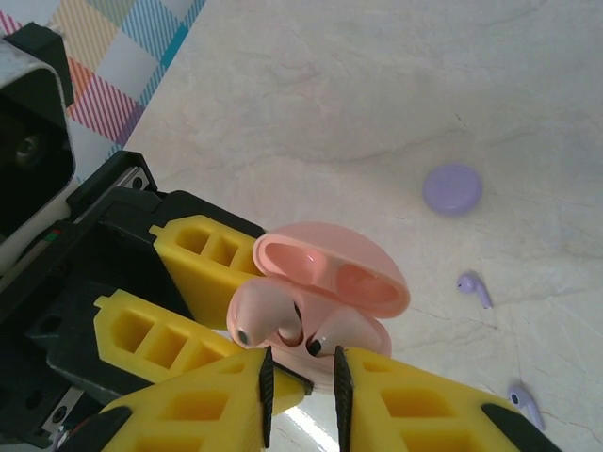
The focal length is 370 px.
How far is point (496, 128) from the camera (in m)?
0.343
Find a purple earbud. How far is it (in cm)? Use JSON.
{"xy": [469, 282], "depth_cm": 30.8}
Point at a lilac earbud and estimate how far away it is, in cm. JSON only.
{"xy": [520, 397], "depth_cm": 27.4}
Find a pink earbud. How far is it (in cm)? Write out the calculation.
Position in the image: (267, 310)
Edge pixels: (234, 313), (299, 311)
Size in pixels = sqrt((299 - 234)^2 + (313 - 311)^2) = 65 px
Actual size ≈ 1.9 cm
Depth = focal length * actual size / size in pixels = 370 * 1.9 / 65 = 10.8 cm
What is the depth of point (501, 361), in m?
0.289
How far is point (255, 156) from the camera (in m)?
0.484
